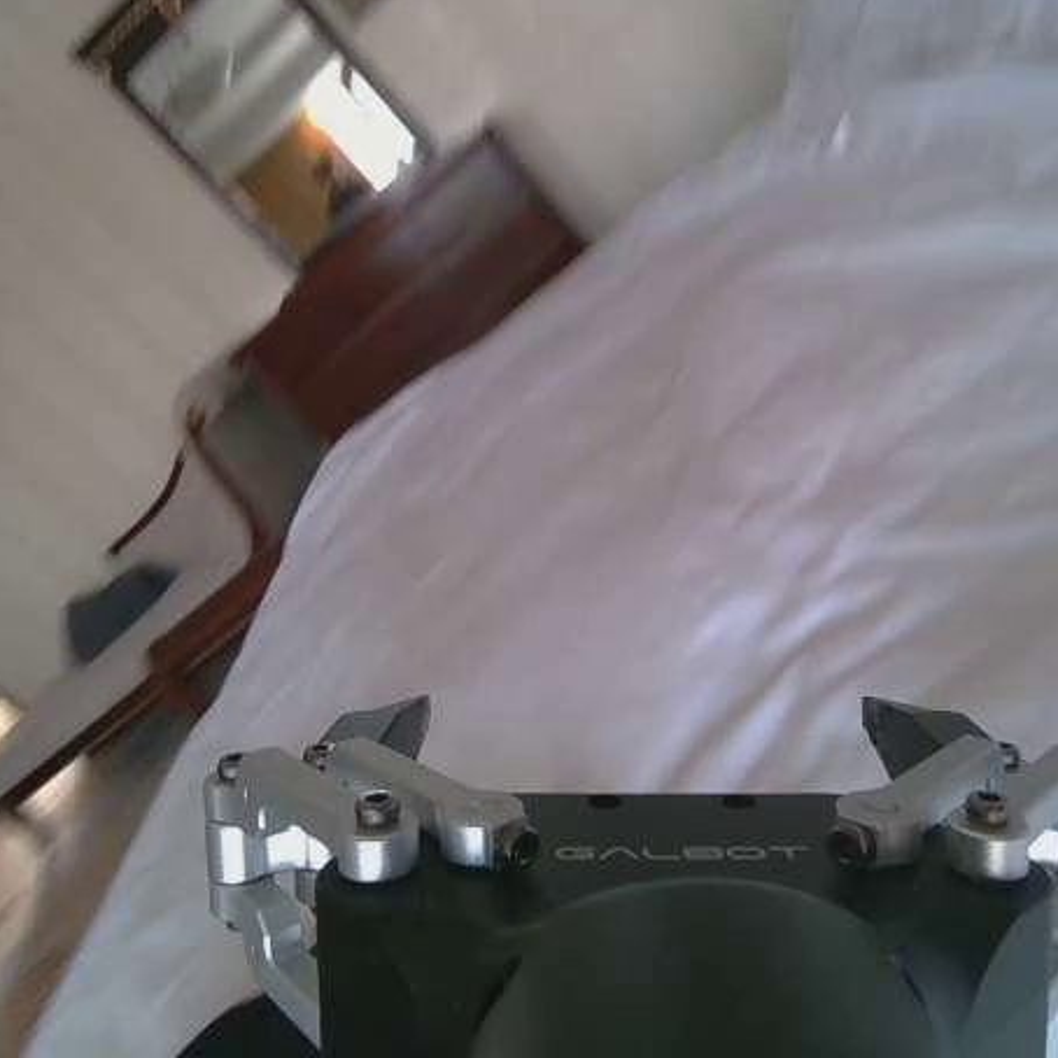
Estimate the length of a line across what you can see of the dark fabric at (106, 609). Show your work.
Physical span ≈ 42.2 cm
Opposite edges: (68, 641), (158, 566)
Apparent span = √((158 - 68)² + (641 - 566)²) = 117 px
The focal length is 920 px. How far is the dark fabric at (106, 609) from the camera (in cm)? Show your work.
Depth = focal length · physical span / apparent span = 920 · 42.2 / 117 = 331.8 cm
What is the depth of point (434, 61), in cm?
306.0
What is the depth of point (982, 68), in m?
0.857
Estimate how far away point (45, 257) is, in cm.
322.3
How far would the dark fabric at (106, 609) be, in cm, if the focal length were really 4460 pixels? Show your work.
Depth = focal length · physical span / apparent span = 4460 · 42.2 / 117 = 1608.6 cm
